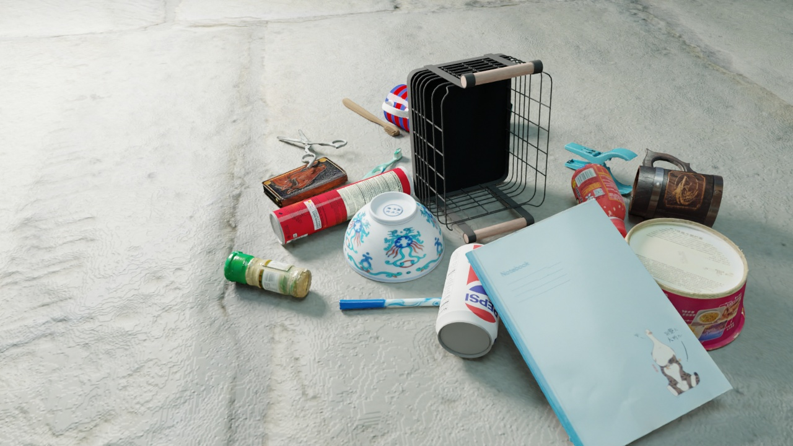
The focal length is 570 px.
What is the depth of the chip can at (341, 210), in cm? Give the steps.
Edges: (273, 230), (409, 177)
True size across the line of sight ≈ 21.7 cm
Size in pixels = √((409 − 273)² + (230 − 177)²) = 146 px
Distance from the camera = focal length × true size / size in pixels = 570 × 21.7 / 146 = 84.7 cm
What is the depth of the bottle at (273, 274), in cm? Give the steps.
Edges: (225, 263), (310, 285)
True size across the line of sight ≈ 11.5 cm
Size in pixels = √((310 − 225)² + (285 − 263)²) = 88 px
Distance from the camera = focal length × true size / size in pixels = 570 × 11.5 / 88 = 74.5 cm
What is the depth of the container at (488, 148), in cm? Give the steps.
Edges: (479, 55), (479, 241)
True size across the line of sight ≈ 26.2 cm
Size in pixels = 241 − 55 = 186 px
Distance from the camera = focal length × true size / size in pixels = 570 × 26.2 / 186 = 80.3 cm
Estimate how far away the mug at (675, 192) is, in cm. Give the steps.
Edges: (634, 181), (720, 203)
True size across the line of sight ≈ 13.0 cm
Size in pixels = √((720 − 634)² + (203 − 181)²) = 89 px
Distance from the camera = focal length × true size / size in pixels = 570 × 13.0 / 89 = 83.3 cm
